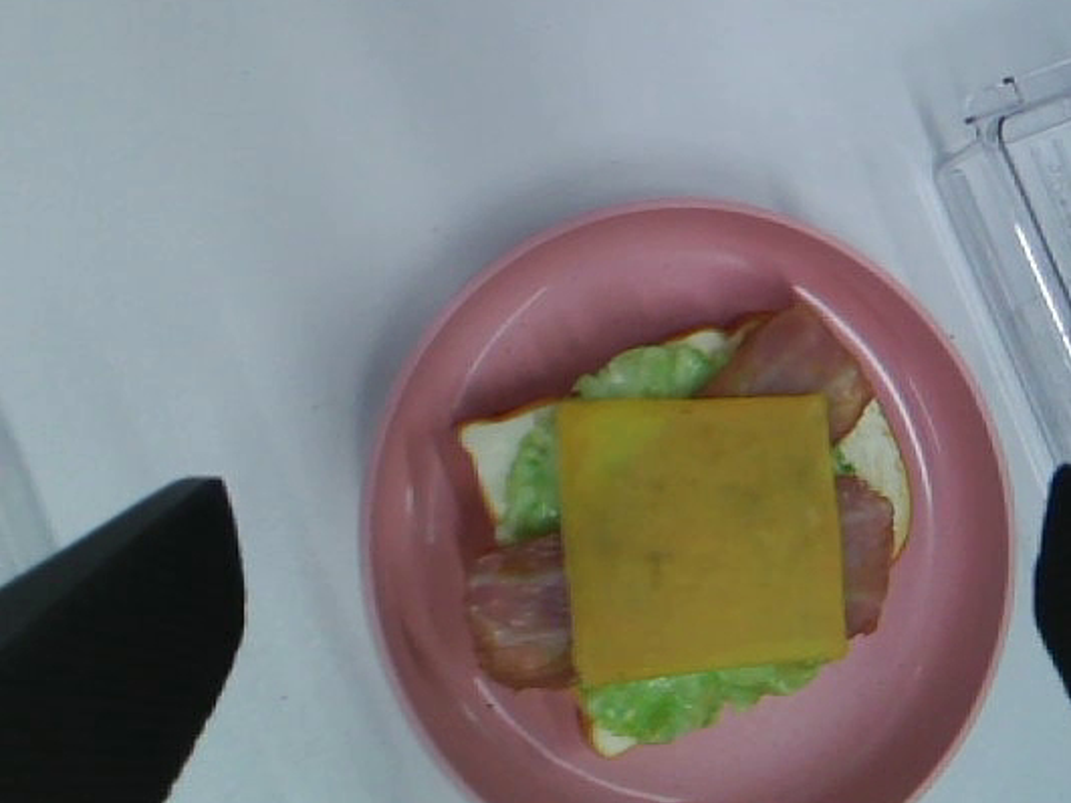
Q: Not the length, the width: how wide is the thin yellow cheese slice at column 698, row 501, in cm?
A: 8.3 cm.
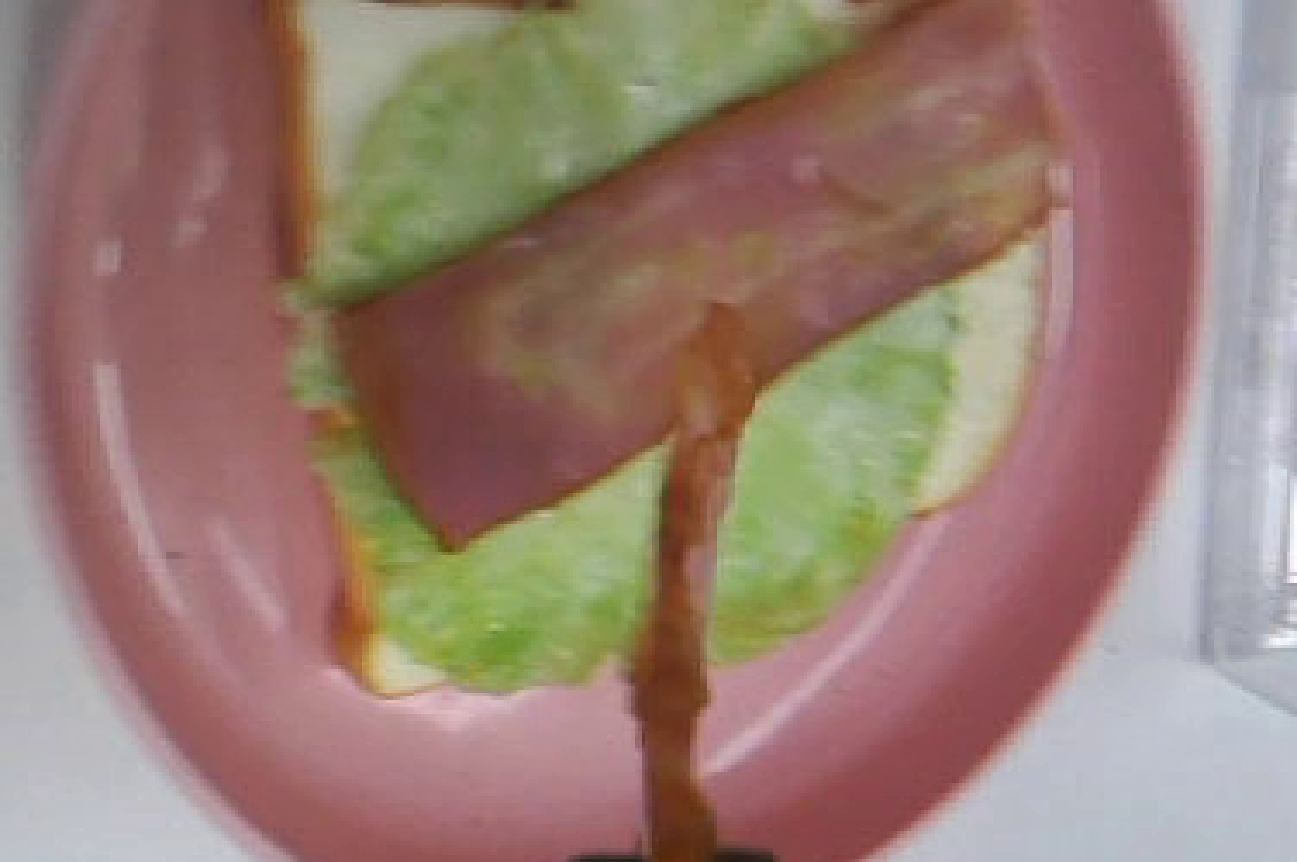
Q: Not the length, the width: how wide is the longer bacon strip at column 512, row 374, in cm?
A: 4.3 cm.
